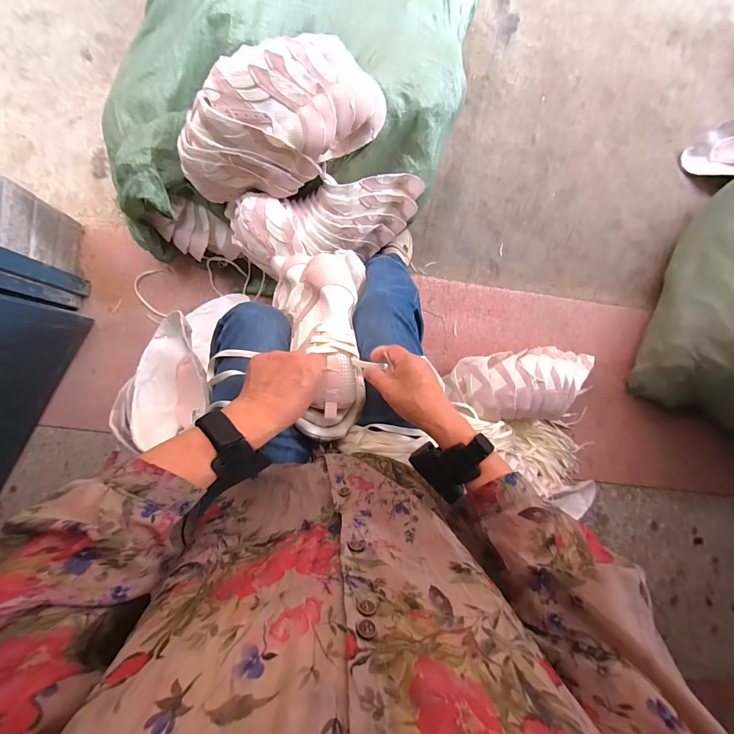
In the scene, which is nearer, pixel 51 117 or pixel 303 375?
pixel 303 375

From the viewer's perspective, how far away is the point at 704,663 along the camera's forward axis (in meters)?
1.02

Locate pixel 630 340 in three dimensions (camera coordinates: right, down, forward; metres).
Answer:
(0.774, -0.077, 1.011)

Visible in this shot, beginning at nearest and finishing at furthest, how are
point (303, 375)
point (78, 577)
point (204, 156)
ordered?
point (78, 577)
point (303, 375)
point (204, 156)

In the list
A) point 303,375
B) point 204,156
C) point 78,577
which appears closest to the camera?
point 78,577

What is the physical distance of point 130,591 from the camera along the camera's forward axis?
0.791 feet

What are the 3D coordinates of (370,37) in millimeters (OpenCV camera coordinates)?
(8, -645, 672)

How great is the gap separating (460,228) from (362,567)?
37.60 inches

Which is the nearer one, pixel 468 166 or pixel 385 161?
pixel 385 161

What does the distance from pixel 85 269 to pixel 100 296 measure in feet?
0.26

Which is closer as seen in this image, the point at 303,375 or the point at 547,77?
the point at 303,375

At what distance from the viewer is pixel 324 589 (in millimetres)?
228

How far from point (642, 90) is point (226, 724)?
171.7 centimetres

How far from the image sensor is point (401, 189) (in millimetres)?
695

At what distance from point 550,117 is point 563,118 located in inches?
1.70

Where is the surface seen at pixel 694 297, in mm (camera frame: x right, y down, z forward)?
(813, -172, 854)

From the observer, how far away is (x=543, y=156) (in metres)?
1.04

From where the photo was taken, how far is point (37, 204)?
0.72m

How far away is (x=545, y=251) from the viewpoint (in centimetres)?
102.0

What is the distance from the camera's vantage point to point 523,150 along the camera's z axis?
1037mm

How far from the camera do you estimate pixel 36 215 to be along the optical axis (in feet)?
2.37

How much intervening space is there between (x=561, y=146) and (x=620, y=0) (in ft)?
1.99

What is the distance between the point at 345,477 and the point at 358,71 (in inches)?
27.61
